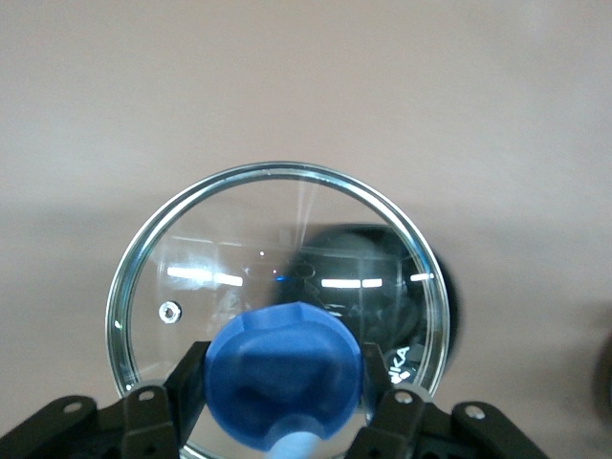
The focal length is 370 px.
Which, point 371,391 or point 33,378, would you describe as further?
point 33,378

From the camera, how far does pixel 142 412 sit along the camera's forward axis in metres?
0.103

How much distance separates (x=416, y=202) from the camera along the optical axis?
1.311ft

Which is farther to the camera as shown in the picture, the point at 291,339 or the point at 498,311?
the point at 498,311

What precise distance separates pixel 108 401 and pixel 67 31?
0.394 m

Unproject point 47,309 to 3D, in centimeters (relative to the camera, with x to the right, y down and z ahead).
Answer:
(-28.3, 8.2, 39.7)

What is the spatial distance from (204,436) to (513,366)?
36.9 centimetres

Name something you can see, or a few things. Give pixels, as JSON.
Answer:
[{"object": "glass lid", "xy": [238, 238]}]

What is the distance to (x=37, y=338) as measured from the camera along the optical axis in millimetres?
400

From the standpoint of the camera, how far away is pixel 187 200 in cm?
18.3

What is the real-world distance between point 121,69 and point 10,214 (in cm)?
19.3

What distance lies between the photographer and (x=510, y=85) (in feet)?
1.284

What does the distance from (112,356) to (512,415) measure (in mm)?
442

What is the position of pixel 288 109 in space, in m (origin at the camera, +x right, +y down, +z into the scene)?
(-0.022, -0.130, 0.386)

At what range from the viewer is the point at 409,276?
0.206 m

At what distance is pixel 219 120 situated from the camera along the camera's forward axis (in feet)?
1.262

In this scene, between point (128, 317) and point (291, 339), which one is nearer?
point (291, 339)

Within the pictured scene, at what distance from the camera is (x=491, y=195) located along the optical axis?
1.318 ft
